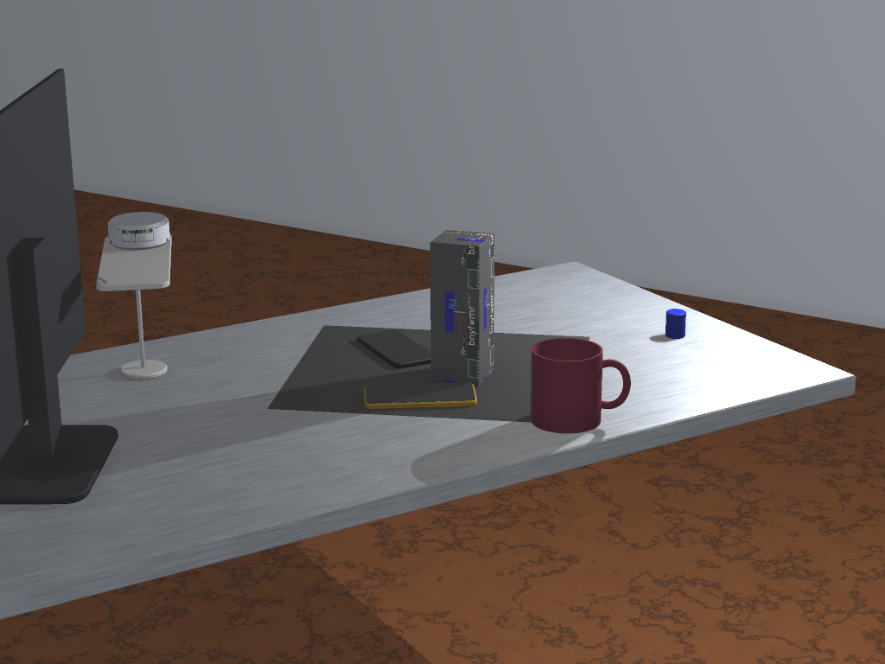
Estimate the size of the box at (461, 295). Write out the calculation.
Real span ≈ 20.6 cm
Endpoints: (461, 231), (461, 381)
Apparent span = 381 - 231 = 150 px
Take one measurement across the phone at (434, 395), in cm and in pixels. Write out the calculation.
Real span ≈ 14.9 cm
Endpoints: (364, 397), (475, 394)
Apparent span = √((475 - 364)² + (397 - 394)²) = 111 px
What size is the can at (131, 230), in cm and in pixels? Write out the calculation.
Real span ≈ 8.3 cm
Endpoints: (108, 230), (168, 230)
Apparent span = 168 - 108 = 60 px
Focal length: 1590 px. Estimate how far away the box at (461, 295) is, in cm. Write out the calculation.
Depth = focal length · real span / apparent span = 1590 · 20.6 / 150 = 218.4 cm
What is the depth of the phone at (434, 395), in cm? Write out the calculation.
Depth = focal length · real span / apparent span = 1590 · 14.9 / 111 = 213.4 cm
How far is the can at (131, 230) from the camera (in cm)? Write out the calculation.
Depth = focal length · real span / apparent span = 1590 · 8.3 / 60 = 220.0 cm
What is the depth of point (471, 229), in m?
5.41
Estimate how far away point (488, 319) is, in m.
2.19
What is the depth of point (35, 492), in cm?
184.0
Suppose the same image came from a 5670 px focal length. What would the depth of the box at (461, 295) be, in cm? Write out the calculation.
Depth = focal length · real span / apparent span = 5670 · 20.6 / 150 = 778.7 cm
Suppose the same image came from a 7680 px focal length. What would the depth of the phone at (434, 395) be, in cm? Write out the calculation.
Depth = focal length · real span / apparent span = 7680 · 14.9 / 111 = 1030.9 cm
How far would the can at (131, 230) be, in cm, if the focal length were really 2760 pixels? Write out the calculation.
Depth = focal length · real span / apparent span = 2760 · 8.3 / 60 = 381.8 cm
